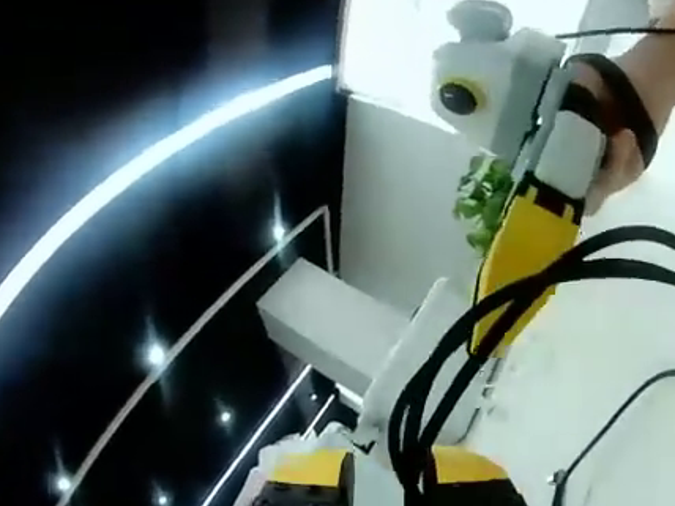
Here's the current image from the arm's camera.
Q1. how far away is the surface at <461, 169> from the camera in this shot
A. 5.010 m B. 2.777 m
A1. B

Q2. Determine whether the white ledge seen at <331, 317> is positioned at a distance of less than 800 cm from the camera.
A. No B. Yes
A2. B

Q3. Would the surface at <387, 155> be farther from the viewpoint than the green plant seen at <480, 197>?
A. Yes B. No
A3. A

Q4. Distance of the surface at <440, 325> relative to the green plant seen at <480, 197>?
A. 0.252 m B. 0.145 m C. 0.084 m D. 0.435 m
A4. D

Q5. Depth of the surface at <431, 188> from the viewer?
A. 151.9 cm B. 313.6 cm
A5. B

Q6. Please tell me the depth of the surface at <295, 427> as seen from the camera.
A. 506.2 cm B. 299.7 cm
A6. A

